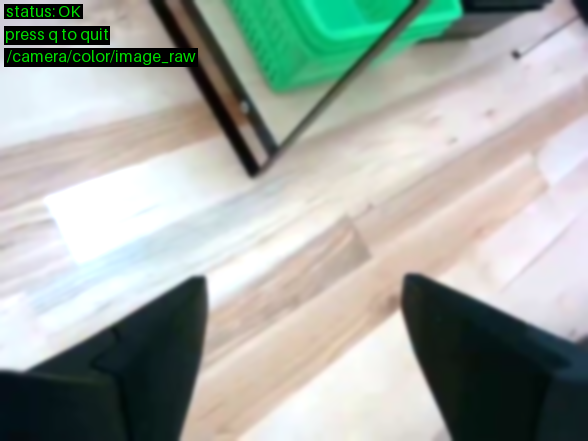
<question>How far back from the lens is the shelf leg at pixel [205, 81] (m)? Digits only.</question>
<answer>0.290</answer>
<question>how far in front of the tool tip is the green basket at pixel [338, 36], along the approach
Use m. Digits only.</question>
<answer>0.117</answer>
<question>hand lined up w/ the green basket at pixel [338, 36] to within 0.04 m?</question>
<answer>No</answer>
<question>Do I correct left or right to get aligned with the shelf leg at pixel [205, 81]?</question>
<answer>left</answer>
